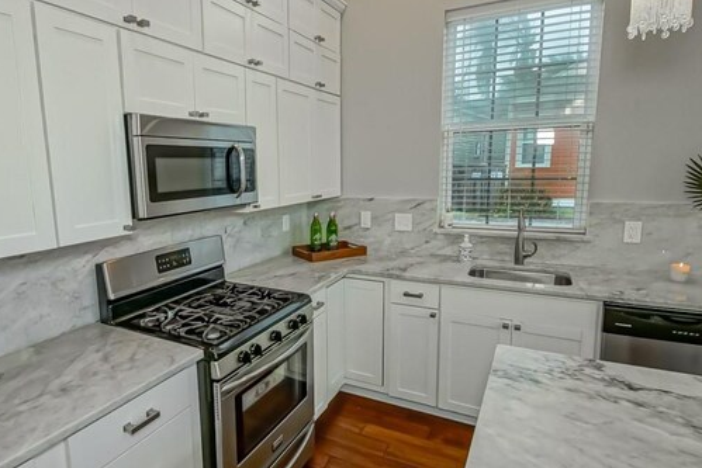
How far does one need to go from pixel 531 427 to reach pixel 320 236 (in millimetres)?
2232

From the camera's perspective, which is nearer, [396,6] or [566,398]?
[566,398]

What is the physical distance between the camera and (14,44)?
116 cm

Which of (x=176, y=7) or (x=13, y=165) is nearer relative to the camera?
(x=13, y=165)

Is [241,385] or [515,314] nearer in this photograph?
[241,385]

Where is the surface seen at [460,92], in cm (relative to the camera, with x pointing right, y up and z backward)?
(78, 103, -305)

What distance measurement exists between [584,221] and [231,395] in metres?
2.40

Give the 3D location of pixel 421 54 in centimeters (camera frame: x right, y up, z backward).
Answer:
(50, 131, -302)

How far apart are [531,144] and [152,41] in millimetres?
2403

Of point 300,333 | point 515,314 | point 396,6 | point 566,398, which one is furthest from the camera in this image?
point 396,6

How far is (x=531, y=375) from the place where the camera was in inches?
51.3

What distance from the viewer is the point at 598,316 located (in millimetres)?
2272

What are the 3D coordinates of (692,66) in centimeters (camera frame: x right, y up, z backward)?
(192, 95, -248)

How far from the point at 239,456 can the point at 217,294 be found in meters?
0.77

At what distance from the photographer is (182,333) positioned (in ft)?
5.25

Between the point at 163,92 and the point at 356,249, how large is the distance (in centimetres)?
179

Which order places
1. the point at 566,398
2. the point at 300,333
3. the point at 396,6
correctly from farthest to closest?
the point at 396,6
the point at 300,333
the point at 566,398

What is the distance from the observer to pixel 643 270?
267 cm

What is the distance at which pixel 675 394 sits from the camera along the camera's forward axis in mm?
1221

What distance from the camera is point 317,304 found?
7.82ft

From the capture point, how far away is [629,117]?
8.61ft

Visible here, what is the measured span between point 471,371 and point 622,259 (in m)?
1.17

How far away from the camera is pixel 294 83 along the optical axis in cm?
264
